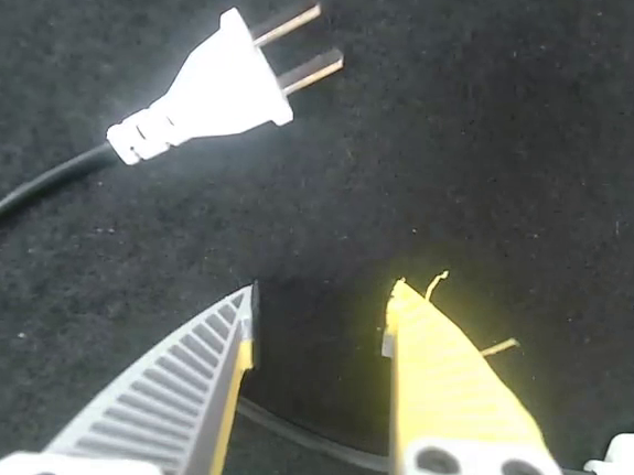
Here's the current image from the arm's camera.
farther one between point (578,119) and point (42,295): Point (578,119).
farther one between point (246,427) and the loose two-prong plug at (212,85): Point (246,427).
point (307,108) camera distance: 12 cm.
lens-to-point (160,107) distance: 11 cm.
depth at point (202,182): 12 cm.
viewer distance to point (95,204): 12 cm.
